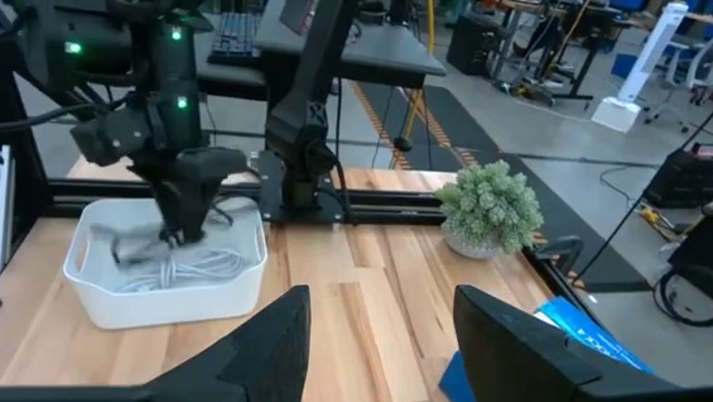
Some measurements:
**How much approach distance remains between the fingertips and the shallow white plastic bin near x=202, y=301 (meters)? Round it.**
0.29 m

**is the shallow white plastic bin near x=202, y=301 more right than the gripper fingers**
no

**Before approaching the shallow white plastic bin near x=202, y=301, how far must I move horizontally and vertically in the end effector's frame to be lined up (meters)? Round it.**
left: 0.17 m, then down: 0.17 m

